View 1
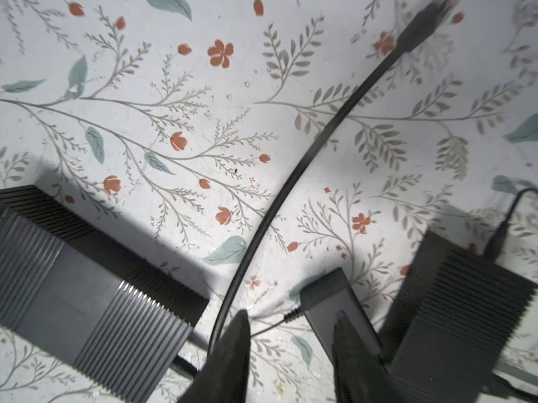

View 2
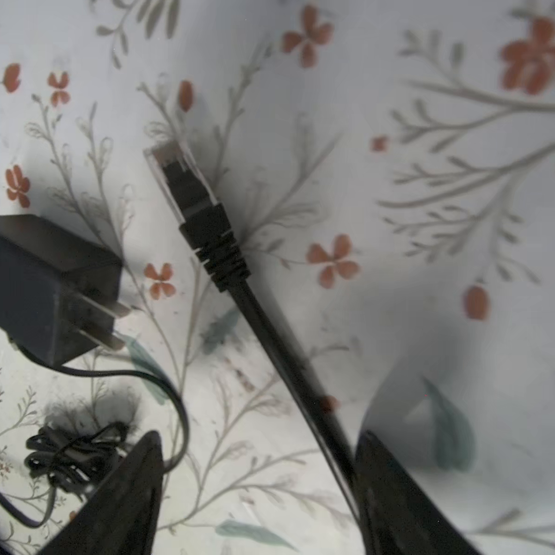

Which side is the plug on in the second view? left
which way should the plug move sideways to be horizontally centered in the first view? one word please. left
